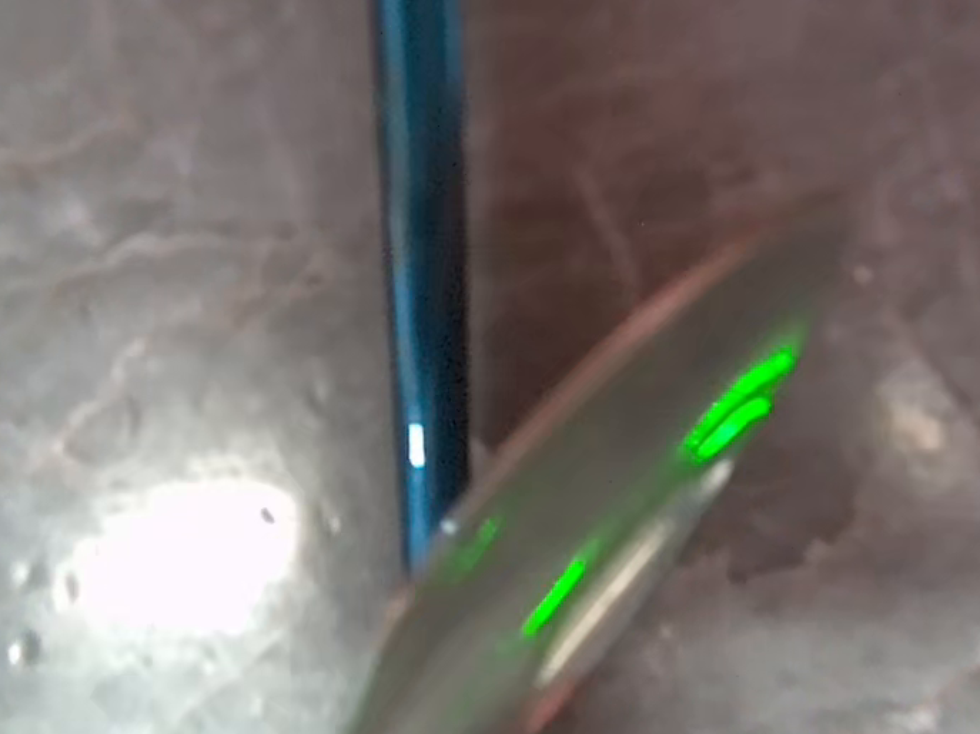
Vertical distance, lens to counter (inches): 2.6
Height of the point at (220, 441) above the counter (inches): 0.0
